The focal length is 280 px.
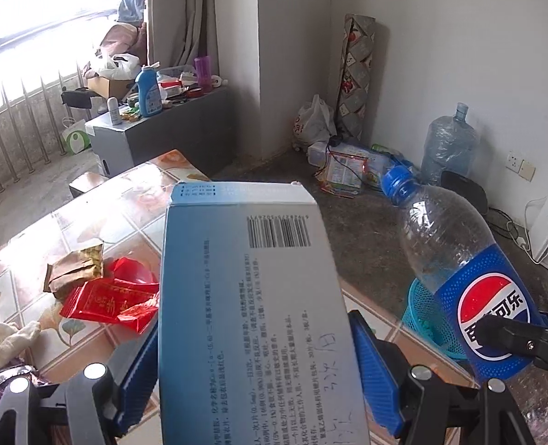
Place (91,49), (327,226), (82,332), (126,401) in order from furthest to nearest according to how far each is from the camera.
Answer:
(91,49) > (327,226) > (82,332) > (126,401)

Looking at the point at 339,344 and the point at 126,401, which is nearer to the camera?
the point at 126,401

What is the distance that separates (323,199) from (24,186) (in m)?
1.930

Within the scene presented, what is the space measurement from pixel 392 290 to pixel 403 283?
6.1cm

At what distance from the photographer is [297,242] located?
12.5 cm

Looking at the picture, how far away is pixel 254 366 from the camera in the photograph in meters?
0.094

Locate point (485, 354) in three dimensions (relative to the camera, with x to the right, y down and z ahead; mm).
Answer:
(133, 77, 124)

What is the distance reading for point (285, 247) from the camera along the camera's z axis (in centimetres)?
12.2

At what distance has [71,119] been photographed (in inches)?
65.45

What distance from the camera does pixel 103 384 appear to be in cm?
6.2

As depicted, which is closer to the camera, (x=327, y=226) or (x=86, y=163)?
(x=327, y=226)

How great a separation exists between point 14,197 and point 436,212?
2134 mm

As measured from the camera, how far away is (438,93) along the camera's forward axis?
3.872 ft

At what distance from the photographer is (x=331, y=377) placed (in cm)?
9.4

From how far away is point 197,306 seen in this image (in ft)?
0.340

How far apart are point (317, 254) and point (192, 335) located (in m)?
0.063

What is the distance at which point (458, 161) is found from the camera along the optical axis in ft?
3.593

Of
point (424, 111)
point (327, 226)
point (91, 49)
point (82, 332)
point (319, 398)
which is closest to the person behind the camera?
point (319, 398)

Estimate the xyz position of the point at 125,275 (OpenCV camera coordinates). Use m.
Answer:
(-0.153, 0.053, 0.260)

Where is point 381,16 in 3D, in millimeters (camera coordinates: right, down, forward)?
(586, -1098, 1134)

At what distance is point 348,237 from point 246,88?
2.703 feet

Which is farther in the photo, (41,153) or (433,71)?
(41,153)

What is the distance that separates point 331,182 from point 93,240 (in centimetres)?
109.3
